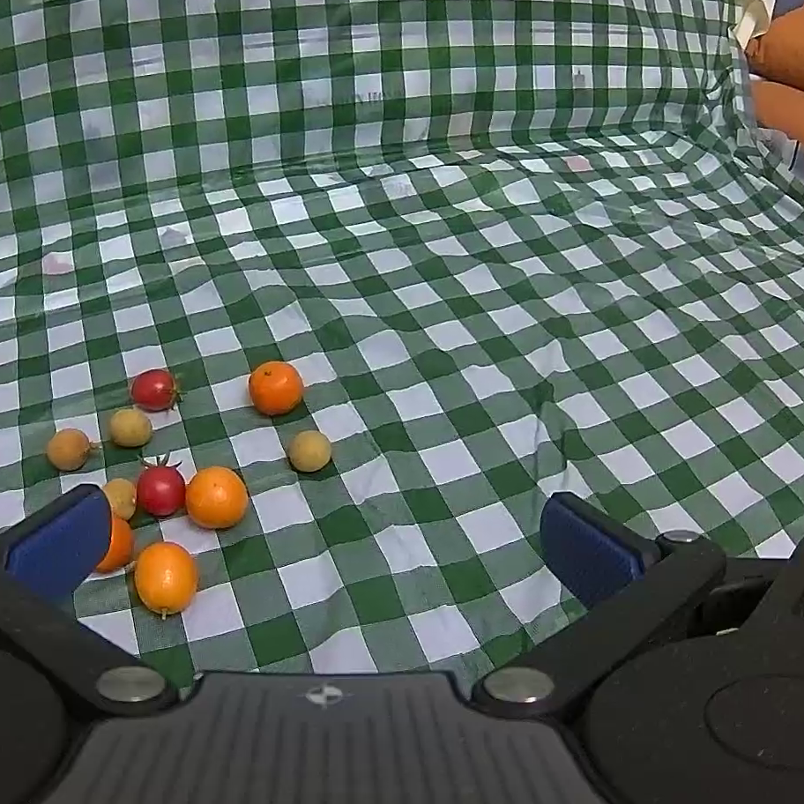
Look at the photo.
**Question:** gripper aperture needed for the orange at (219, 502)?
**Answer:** 0.038 metres

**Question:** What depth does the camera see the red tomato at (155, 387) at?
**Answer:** 0.469 metres

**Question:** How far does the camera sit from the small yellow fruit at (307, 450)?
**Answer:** 0.422 metres

